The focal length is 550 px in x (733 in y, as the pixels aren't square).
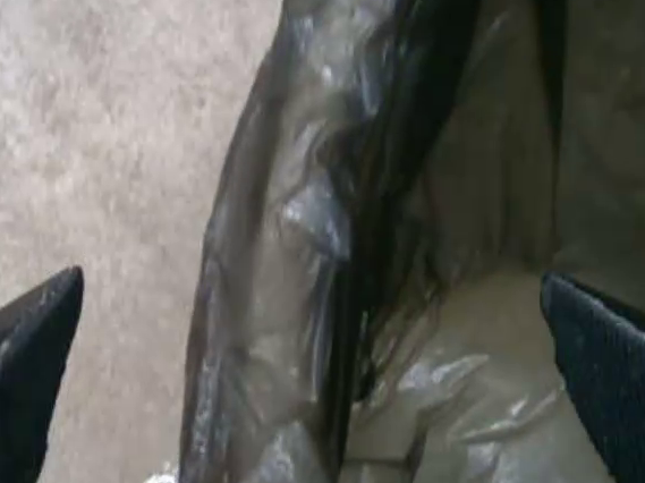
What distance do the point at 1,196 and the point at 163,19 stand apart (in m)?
0.167

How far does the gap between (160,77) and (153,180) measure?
0.072 meters

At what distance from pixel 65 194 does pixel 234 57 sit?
0.155 m

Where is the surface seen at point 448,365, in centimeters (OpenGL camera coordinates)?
(7.1, -5.4, -32.7)

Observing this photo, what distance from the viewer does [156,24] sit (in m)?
0.449

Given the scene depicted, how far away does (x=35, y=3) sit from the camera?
44.2 cm

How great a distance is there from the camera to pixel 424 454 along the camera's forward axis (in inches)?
12.54

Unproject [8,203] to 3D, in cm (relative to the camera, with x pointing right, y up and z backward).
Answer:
(-22.4, 2.1, -37.4)

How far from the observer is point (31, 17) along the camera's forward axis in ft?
1.433

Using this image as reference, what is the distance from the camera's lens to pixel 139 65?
432 mm

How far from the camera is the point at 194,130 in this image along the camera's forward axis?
41.7 cm

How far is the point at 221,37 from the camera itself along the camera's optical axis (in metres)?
0.452

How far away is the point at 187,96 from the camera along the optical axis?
0.428 metres

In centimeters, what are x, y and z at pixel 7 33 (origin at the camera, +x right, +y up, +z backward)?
(-25.4, 12.7, -42.8)

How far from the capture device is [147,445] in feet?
1.065

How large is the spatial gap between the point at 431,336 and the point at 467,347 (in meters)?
0.020
